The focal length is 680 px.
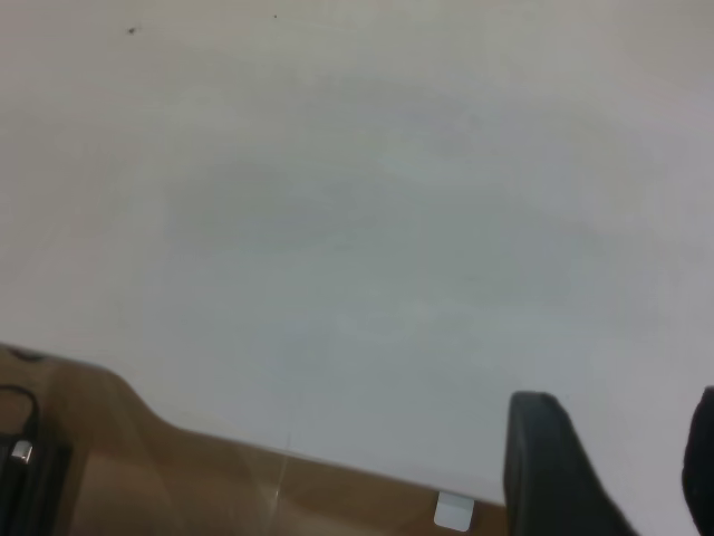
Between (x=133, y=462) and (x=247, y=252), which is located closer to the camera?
(x=247, y=252)

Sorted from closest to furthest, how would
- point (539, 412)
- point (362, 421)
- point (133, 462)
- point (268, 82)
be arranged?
point (539, 412) < point (362, 421) < point (268, 82) < point (133, 462)

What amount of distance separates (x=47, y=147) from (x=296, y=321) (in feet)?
0.705

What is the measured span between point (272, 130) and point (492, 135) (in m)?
0.153

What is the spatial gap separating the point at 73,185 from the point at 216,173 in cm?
9.7

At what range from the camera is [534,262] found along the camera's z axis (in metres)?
0.440

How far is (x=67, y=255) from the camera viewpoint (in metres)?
0.445

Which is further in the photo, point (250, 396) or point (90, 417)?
point (90, 417)

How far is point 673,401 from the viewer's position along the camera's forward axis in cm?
40.9

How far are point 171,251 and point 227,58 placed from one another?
0.154 m

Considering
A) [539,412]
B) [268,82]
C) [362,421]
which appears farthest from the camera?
[268,82]

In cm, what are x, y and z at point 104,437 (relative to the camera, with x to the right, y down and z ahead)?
(-45.9, 30.5, 127.5)

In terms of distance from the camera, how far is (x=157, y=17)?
1.674 ft

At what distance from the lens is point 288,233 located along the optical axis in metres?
0.449

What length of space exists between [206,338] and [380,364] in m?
0.110

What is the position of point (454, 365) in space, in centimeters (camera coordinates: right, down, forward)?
(6.4, 5.7, 41.7)

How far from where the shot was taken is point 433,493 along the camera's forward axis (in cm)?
39.8

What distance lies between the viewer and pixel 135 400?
415 millimetres

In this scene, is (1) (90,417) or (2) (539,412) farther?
(1) (90,417)

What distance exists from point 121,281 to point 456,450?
0.770 feet

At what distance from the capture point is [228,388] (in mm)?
413

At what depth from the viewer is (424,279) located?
1.433 ft

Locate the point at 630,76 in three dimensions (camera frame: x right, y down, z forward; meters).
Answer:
(0.200, -0.141, 0.489)
